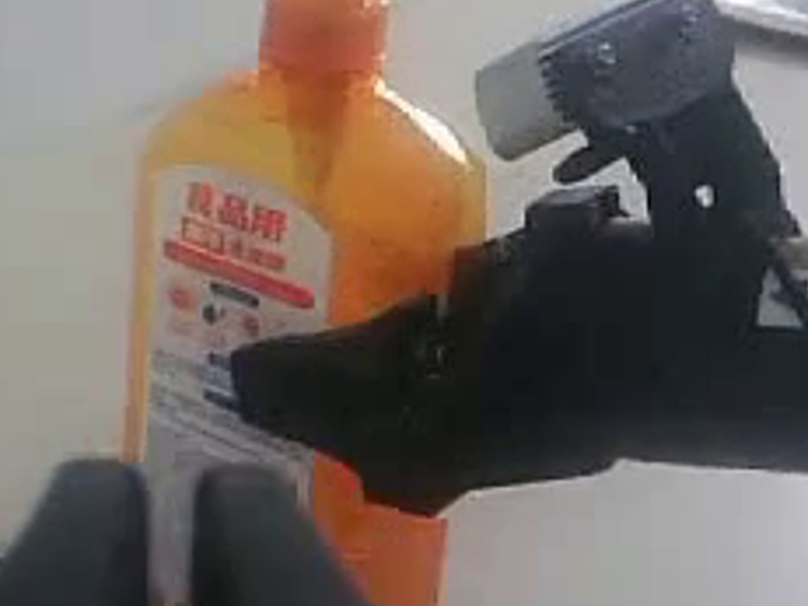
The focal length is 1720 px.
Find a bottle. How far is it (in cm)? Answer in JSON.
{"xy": [309, 197], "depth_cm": 46.1}
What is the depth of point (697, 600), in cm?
62.1
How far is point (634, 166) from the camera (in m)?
0.435
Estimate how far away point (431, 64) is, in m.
1.085
